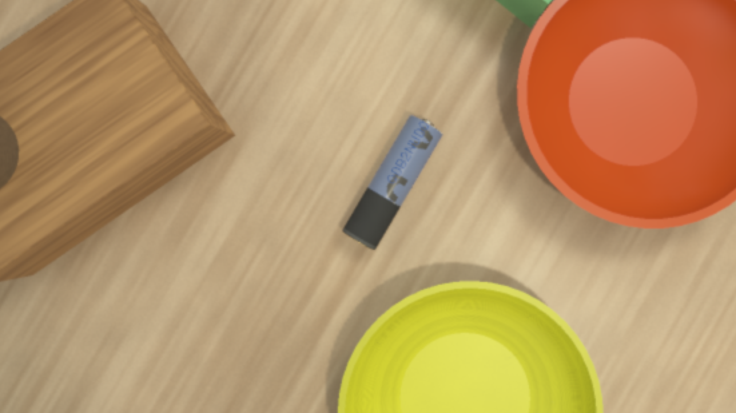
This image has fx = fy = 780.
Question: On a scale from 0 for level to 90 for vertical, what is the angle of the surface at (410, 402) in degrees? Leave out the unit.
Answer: 0

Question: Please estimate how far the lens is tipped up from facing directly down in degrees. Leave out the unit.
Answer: 2

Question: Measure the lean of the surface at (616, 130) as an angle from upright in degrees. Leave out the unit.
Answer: 90

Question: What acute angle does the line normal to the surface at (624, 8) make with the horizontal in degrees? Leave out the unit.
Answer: 48

